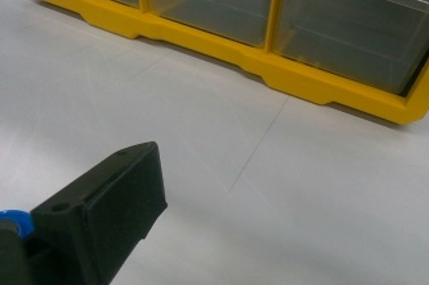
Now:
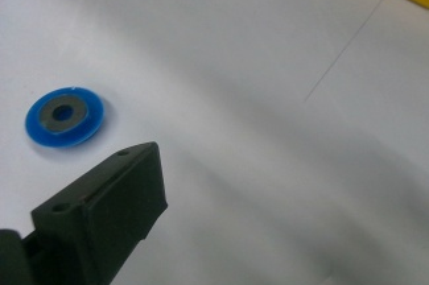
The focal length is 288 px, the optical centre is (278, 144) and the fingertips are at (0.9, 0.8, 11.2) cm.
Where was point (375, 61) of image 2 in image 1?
[285, 149]
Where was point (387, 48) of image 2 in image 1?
[293, 138]
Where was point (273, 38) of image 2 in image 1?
[198, 142]
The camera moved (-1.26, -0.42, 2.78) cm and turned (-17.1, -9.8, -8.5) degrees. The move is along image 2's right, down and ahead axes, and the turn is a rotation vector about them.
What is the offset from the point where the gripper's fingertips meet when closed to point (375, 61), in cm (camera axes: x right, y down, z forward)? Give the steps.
Match in image 1: (285, 149)
Lens distortion: small
Corrected for the turn = (285, 149) rotated by (17.1, 9.8, 8.5) degrees = (342, 65)
Shift in x = 342 - 375 = -33 px
Pixels from centre = 342 - 278 = 64 px
Depth = (focal length * move right - pixels from centre * move ahead) / shift = (288 * (-1.26) - 64 * 2.78) / (-33) = (-362.88 - 177.92) / (-33) = -540.8 / (-33) = 16.4 cm
Right of the camera = (x - centre x) * depth / focal length = (375 - 278) * 16.4 / 288 = 5.5 cm
Down from the camera = (y - centre y) * depth / focal length = (61 - 144) * 16.4 / 288 = -4.7 cm
From the fingertips = (right, down, depth) - fingertips = (5.5, -4.7, 16.4) - (0.9, 0.8, 11.2) = (4.6, -5.5, 5.2) cm
Would closing now pinch that exact spot? no
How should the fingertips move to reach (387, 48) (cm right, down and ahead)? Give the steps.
Match in image 1: (293, 138)
Lens distortion: small
Corrected for the turn = (293, 138) rotated by (17.1, 9.8, 8.5) degrees = (353, 54)
Shift in x = 353 - 387 = -34 px
Pixels from centre = 353 - 278 = 75 px
Depth = (focal length * move right - pixels from centre * move ahead) / shift = (288 * (-1.26) - 75 * 2.78) / (-34) = (-362.88 - 208.5) / (-34) = -571.38 / (-34) = 16.8 cm
Right of the camera = (x - centre x) * depth / focal length = (387 - 278) * 16.8 / 288 = 6.4 cm
Down from the camera = (y - centre y) * depth / focal length = (48 - 144) * 16.8 / 288 = -5.6 cm
From the fingertips = (right, down, depth) - fingertips = (6.4, -5.6, 16.8) - (0.9, 0.8, 11.2) = (5.5, -6.4, 5.6) cm
Would closing now pinch that exact spot? no
